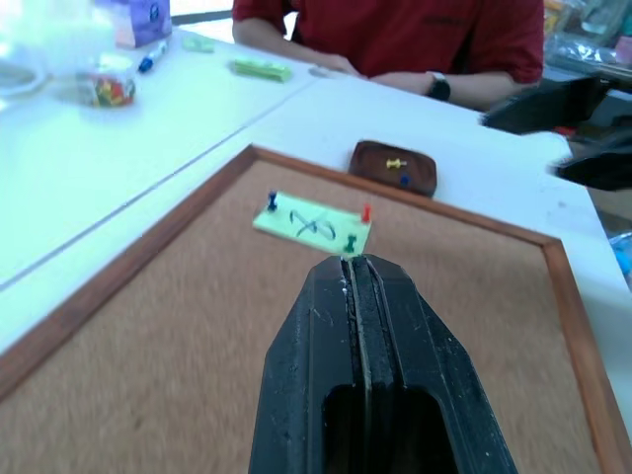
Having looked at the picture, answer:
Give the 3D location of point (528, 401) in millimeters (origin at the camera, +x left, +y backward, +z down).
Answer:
(-113, -204, 86)

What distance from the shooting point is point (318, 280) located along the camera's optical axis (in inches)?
3.06

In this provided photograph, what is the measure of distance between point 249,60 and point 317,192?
456mm

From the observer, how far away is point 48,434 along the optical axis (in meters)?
0.15

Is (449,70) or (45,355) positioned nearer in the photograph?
(45,355)

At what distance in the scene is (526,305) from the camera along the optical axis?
0.27m

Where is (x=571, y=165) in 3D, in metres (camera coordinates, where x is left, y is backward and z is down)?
(-0.135, -0.204, -0.040)

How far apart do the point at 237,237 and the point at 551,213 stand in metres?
0.33

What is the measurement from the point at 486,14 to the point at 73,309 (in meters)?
0.85

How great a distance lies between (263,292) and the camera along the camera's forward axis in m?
0.24

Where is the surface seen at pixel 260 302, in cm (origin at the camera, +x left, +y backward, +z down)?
(3.3, -22.9, 3.7)

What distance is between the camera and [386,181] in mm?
384

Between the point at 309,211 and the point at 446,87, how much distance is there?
1.911 feet

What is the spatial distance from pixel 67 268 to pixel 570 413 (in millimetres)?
293

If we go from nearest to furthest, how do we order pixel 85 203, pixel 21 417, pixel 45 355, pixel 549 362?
pixel 21 417, pixel 45 355, pixel 549 362, pixel 85 203

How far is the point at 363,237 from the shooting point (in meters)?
0.30

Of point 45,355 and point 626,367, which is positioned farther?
point 626,367

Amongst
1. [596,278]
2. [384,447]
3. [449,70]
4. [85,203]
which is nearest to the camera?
[384,447]

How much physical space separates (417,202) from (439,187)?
70 millimetres

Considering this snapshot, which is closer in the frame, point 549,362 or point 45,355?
point 45,355

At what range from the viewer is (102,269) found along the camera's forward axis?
0.740ft

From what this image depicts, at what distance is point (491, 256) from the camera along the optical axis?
311 mm

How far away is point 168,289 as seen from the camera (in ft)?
0.73
